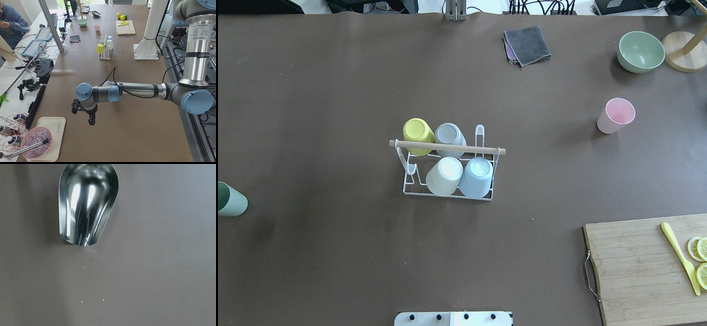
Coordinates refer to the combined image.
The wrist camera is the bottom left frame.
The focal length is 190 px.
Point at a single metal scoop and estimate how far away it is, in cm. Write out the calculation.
Location: (86, 205)
Endpoints: (58, 199), (115, 199)
Size in the image = 115 − 58 = 57 px
Actual size ≈ 9.5 cm
Distance from the camera = focal length × actual size / size in the image = 190 × 9.5 / 57 = 31.7 cm
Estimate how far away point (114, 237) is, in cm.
34.8
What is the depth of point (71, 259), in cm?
34.7
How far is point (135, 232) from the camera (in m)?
0.348
